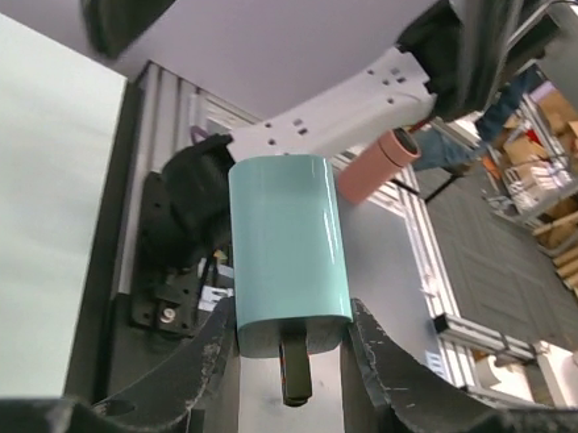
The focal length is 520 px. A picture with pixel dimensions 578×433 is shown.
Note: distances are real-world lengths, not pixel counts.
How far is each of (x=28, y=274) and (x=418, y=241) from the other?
679 mm

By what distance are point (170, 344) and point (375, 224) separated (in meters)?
0.482

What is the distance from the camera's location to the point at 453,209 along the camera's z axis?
3.194m

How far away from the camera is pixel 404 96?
0.464 metres

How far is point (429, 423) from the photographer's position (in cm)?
6.9

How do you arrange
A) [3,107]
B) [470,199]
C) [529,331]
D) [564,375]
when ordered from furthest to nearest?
[470,199] → [529,331] → [564,375] → [3,107]

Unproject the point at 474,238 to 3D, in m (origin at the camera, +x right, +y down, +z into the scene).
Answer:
(1.148, 0.139, 3.144)

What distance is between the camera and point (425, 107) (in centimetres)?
47.5

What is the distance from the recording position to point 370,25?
74.6 centimetres

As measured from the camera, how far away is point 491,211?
3.617 meters

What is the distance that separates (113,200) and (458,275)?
8.032 ft

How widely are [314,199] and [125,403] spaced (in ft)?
0.249

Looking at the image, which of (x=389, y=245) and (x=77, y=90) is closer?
(x=77, y=90)

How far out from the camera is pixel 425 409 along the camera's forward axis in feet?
0.247

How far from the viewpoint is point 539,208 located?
11.857 feet

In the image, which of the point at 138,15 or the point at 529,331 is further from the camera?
the point at 529,331

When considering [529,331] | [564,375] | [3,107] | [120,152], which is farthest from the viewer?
[529,331]

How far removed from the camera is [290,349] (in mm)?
130

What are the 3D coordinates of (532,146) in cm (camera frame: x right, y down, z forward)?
(180.6, -51.6, 379.2)

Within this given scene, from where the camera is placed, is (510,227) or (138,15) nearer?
(138,15)

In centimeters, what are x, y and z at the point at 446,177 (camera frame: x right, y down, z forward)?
(65.1, -16.1, 211.7)

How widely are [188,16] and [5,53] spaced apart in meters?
0.229

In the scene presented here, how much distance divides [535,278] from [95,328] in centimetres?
348.6
